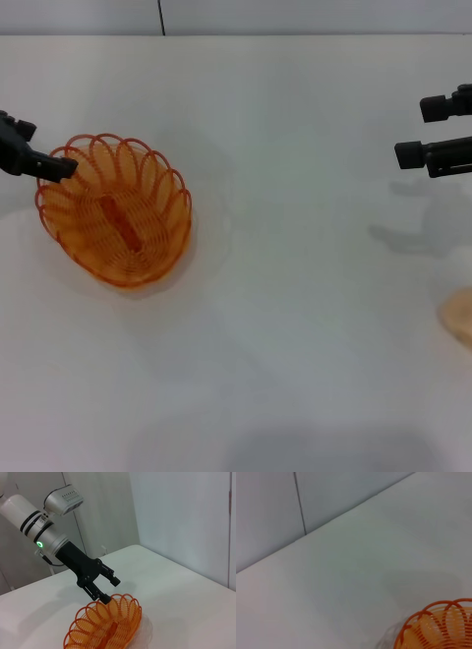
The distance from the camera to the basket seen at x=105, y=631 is 46.6 centimetres.
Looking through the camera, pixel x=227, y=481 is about 47.4 centimetres away.
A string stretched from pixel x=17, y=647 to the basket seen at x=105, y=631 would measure 20.4 centimetres.
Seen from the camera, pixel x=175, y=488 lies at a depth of 61.8 centimetres.
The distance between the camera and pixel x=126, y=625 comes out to 46.8 centimetres.
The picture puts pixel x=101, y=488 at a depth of 138.6 centimetres.
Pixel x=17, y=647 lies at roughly 51.4 centimetres from the camera.
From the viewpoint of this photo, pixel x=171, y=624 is 49.8 centimetres away.
